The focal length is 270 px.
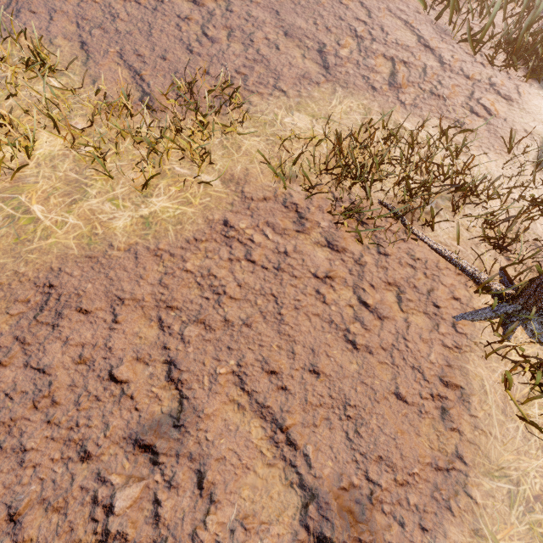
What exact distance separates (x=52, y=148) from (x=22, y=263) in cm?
168

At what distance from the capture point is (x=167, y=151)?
3.30 m

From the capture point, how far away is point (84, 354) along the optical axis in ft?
6.94

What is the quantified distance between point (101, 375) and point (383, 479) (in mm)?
2185

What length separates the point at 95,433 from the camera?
1.85 meters

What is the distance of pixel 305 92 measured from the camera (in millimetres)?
4324

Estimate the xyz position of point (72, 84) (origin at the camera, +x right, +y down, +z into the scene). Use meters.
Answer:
(-2.79, -2.62, 3.80)

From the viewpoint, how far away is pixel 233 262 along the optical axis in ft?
9.09

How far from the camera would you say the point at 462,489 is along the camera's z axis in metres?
1.93

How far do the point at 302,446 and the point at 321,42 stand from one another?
599cm

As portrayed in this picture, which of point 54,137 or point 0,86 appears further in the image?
point 0,86

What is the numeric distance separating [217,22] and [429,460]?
21.5 feet

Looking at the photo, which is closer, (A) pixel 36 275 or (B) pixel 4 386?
(B) pixel 4 386

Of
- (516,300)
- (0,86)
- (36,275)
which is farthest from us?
(0,86)

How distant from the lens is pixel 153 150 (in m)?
3.49

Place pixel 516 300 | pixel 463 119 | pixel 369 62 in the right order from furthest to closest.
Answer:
pixel 369 62, pixel 463 119, pixel 516 300

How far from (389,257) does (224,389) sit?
2210 millimetres

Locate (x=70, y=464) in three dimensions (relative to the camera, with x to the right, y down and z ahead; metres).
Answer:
(-1.28, 1.24, 1.74)

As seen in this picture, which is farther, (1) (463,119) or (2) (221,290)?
(1) (463,119)

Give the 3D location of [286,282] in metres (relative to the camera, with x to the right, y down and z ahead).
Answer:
(0.15, 0.11, 2.72)

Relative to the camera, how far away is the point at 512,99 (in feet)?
15.1

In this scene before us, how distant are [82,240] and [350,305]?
272 cm

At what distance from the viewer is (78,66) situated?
394cm
